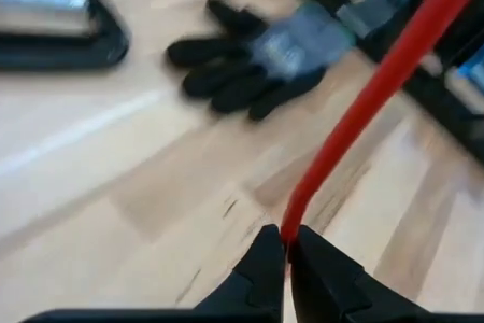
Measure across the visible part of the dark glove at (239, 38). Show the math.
Physical size ≈ 13.0 cm
Edge pixels: (206, 9), (302, 94)
Apparent size = sqrt((302 - 206)^2 + (94 - 9)^2) = 128 px
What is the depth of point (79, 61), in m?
0.253
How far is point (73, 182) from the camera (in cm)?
21.7
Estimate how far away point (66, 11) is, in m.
0.282
